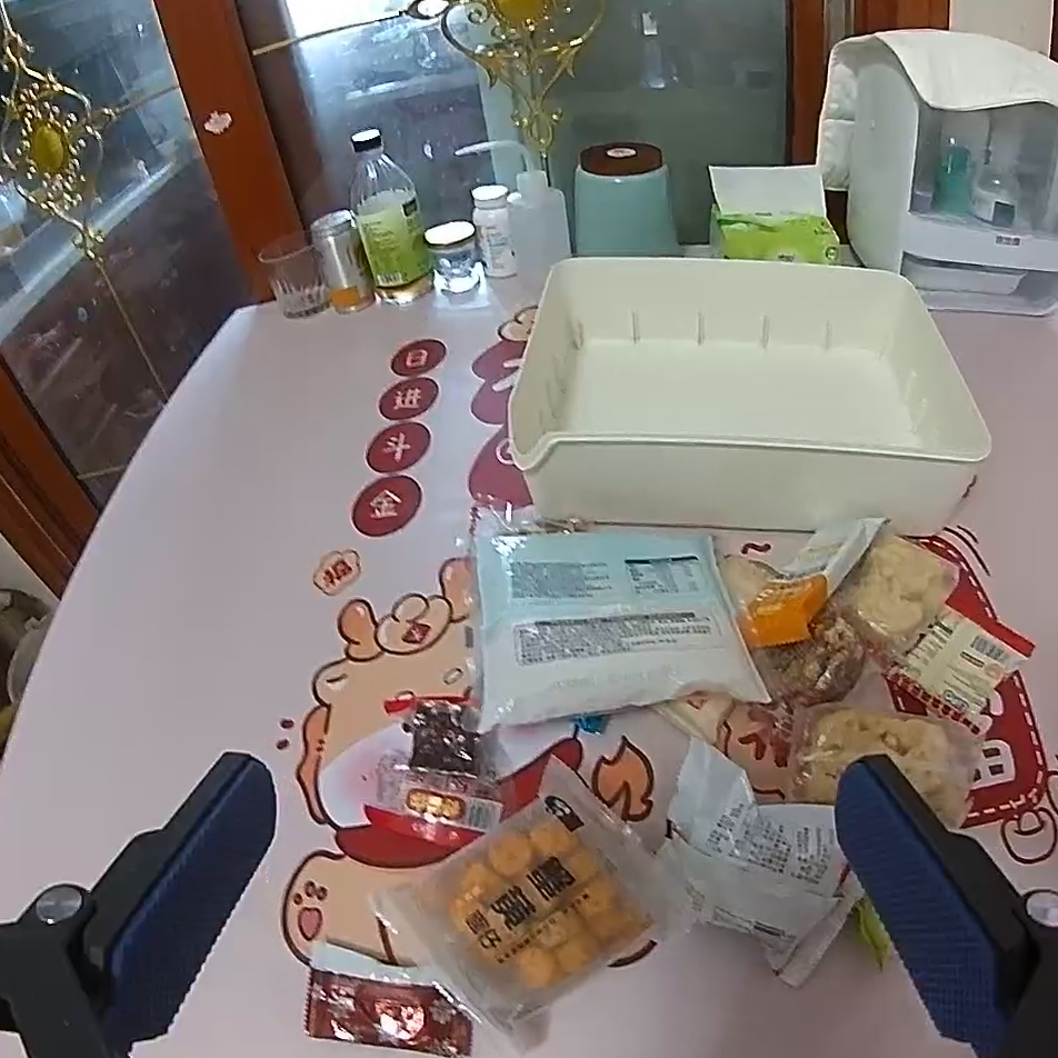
If the image were rotated by four quarter turns, would the green tissue box at <775, 232> sit on the right or left?
1. right 2. left
1
If the camera fired its flash, would the teal canister catch more of that light than the pale blue packet at <604, 620>?
1. yes 2. no
2
Which half of the photo should I crop off to remove the part of the green tissue box at <775, 232>, right or left?
1. right 2. left
1
Where, right or left, would the bare white bin at <747, 467> be in a top-bottom flipped copy of the picture?
1. left 2. right
2
Applying a synthetic depth-of-field filter focused right near the lens, which would lose more detail, the teal canister or the dark red sachet at <387, 1015>?
1. the teal canister 2. the dark red sachet
1
